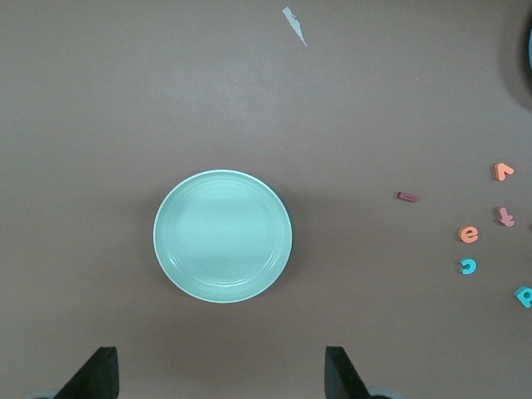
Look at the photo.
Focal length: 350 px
Input: sideways and vertical correction to aim the gripper at the green plate at <222, 230>?
Output: 23 mm to the left, 18 mm up
Input: Estimate how much forward motion is left before the fingertips come level with the green plate at <222, 230>.
Output: roughly 354 mm
